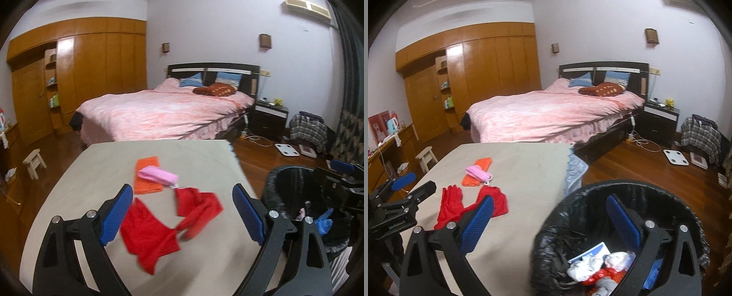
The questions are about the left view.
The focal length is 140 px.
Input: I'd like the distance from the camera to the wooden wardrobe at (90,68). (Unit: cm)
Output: About 212.5 cm.
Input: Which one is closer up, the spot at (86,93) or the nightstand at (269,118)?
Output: The nightstand at (269,118).
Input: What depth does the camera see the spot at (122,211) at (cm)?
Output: About 8.5 cm.
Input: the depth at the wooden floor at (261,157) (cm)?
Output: About 133.8 cm.
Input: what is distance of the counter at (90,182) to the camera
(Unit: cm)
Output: About 32.5 cm.
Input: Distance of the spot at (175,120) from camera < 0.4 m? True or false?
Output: False.
